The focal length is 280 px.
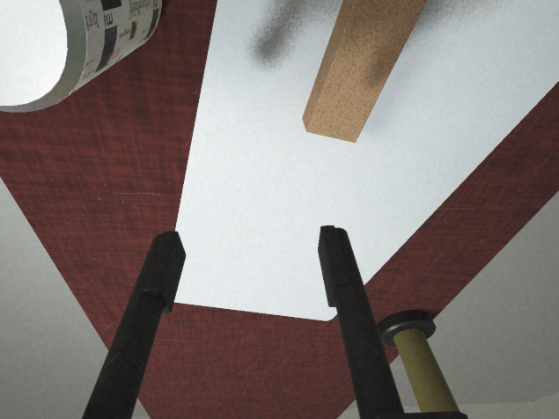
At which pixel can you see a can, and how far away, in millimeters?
(46, 28), 82 millimeters

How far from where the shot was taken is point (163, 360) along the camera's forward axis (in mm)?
513

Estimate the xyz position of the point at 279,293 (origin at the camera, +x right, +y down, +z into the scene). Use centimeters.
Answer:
(0.0, 11.8, 39.2)

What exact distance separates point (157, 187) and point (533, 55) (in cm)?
31.9

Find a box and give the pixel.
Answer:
(362,51)

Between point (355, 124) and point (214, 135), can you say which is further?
point (214, 135)

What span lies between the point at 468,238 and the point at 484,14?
0.24 metres

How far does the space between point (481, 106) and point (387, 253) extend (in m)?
0.19

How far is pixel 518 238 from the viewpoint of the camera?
1.71m

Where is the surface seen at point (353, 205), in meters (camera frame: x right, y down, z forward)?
(0.077, -0.004, 0.292)

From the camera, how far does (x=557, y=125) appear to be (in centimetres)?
24.9

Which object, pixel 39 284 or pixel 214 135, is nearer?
pixel 214 135

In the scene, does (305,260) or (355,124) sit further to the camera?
(305,260)

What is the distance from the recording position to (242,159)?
0.24m

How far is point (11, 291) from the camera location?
5.476ft

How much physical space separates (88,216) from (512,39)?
0.39m

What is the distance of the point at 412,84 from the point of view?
213 millimetres

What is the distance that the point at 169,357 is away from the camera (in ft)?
1.66

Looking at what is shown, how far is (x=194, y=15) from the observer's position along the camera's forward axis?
172 mm
